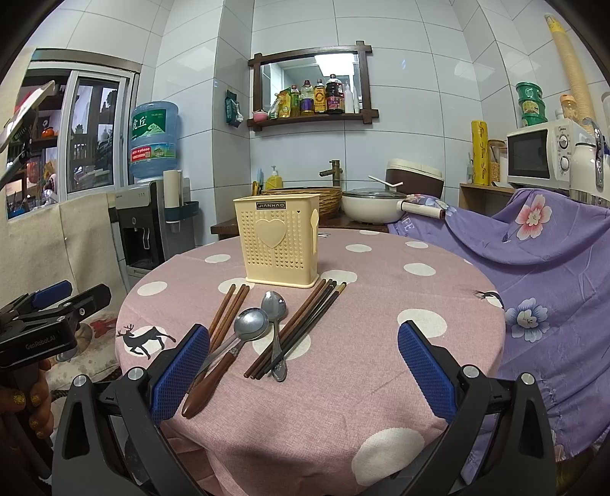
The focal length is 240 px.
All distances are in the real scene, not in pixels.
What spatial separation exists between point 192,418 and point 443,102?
5.331 feet

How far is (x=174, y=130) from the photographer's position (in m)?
0.92

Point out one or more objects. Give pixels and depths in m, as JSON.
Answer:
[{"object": "metal spoon", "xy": [274, 305], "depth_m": 0.316}, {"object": "wooden-handled spoon", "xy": [249, 324], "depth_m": 0.274}, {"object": "cream perforated utensil holder", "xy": [280, 240], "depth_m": 0.387}, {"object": "white pot", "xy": [373, 206], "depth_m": 0.864}, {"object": "pink dotted cloth", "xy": [381, 381], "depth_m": 0.195}]

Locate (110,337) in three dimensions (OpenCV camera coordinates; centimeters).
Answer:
(-45.4, 18.7, 38.1)

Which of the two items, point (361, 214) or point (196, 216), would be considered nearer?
point (361, 214)

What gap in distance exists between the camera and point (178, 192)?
890 mm

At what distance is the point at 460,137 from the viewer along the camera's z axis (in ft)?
3.36

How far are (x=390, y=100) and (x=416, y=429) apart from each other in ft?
4.75

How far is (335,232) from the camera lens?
0.81 metres

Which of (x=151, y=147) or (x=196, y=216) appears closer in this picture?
(x=151, y=147)

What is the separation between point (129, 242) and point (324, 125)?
125.8 centimetres

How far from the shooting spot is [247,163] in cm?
133.5

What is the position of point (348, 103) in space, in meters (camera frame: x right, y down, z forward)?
(0.238, -0.834, 1.058)

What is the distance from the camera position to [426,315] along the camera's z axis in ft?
0.97

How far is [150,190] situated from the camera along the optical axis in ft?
2.67

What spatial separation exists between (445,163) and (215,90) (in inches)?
51.93

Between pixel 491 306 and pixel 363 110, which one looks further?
pixel 363 110

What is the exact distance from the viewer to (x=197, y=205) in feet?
3.41
